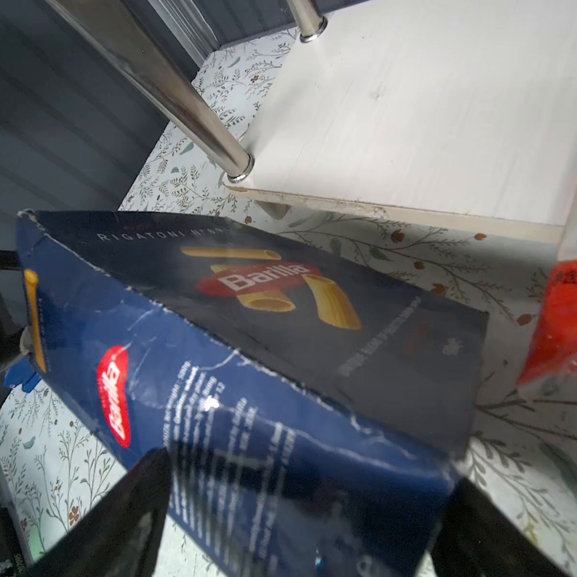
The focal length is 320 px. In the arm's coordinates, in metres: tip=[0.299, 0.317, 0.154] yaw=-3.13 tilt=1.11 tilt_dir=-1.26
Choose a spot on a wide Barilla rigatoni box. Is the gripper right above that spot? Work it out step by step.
Wide Barilla rigatoni box: at (225, 345)
Where the gripper would land: (289, 466)
Gap right in the picture ≈ -0.001 m
Gap up in the picture ≈ 0.024 m
Picture right, in the arm's axes = (cos(yaw), sin(yaw)) = (cos(-3.13), sin(-3.13)) = (-1.000, -0.012)
Picture up, in the arm's axes = (-sin(yaw), cos(yaw)) = (0.012, -1.000)
Move = gap right · picture right + gap up · picture up = -0.001 · (-1.000, -0.012) + 0.024 · (0.012, -1.000) = (0.001, -0.024) m
Target = tip + move = (0.299, 0.317) + (0.001, -0.024) = (0.300, 0.293) m
Distance to move = √(0.001² + (-0.024)²) = 0.024 m
Lined up (within 0.02 m)? 0.024 ≥ 0.02, so no
